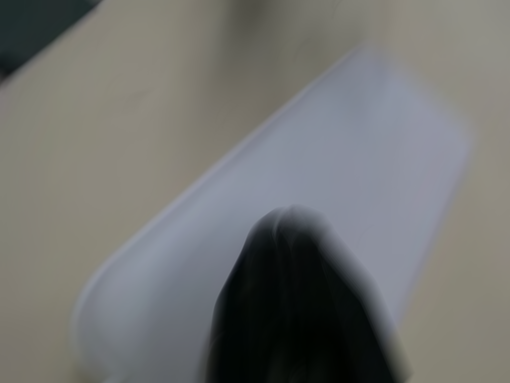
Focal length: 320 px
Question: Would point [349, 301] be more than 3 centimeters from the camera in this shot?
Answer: yes

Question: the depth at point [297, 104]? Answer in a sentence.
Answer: Point [297, 104] appears at a camera distance of 16.6 centimeters.

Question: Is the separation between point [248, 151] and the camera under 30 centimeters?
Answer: yes

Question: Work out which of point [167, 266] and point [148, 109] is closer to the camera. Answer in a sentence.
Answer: Between point [167, 266] and point [148, 109], the one closer to the camera is point [167, 266].

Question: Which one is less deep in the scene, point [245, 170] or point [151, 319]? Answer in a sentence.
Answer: Of point [151, 319] and point [245, 170], the one nearer the lens is point [151, 319].

